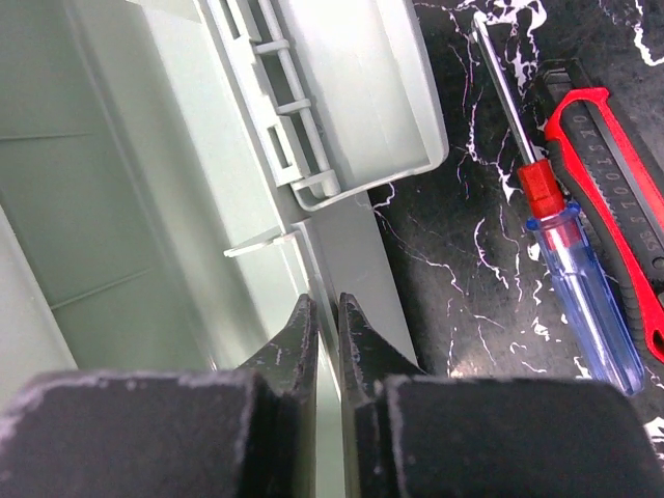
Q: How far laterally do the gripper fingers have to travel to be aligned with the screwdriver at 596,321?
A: 121 millimetres to the right
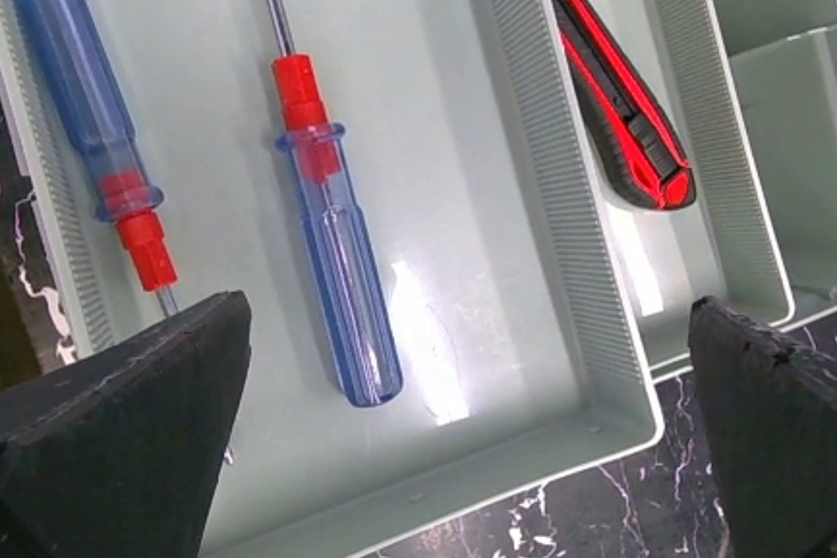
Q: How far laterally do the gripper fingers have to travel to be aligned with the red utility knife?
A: 77 millimetres to the right
